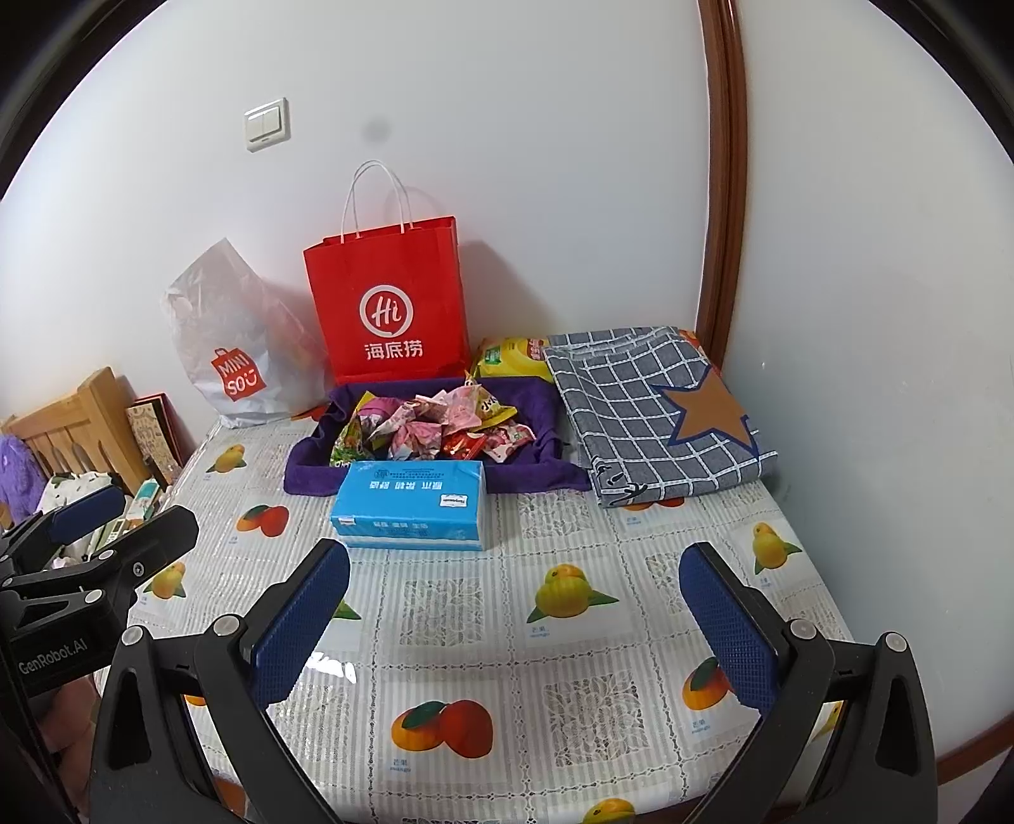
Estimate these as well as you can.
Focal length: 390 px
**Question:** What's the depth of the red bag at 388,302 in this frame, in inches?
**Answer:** 20.9 in.

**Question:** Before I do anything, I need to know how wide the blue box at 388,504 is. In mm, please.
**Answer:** 93 mm.

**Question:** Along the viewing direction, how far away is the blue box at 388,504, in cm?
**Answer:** 36.9 cm.

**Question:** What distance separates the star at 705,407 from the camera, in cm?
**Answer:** 52.1 cm.

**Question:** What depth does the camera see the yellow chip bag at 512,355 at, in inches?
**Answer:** 25.1 in.

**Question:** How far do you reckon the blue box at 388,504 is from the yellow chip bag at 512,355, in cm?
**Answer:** 35.4 cm.

